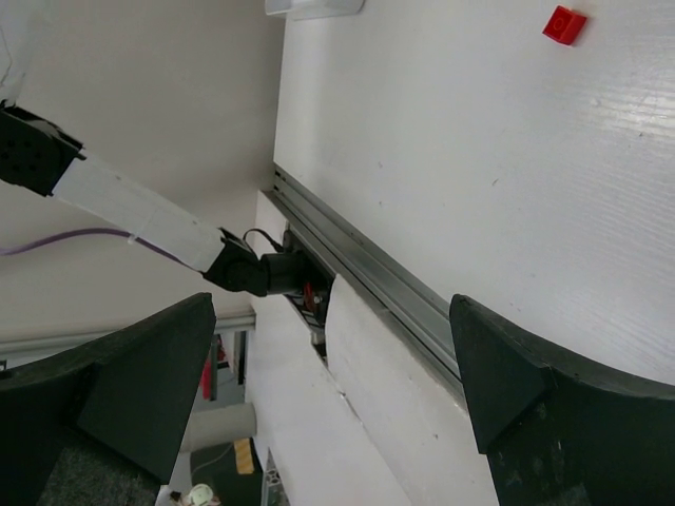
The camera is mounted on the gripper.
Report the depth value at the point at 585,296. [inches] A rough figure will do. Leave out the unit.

9

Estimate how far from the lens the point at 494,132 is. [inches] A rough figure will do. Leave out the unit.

12

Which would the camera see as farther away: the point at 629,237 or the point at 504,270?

point at 504,270

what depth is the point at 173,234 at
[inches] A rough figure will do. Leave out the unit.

20

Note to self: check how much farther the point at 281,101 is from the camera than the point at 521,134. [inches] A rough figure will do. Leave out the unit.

18

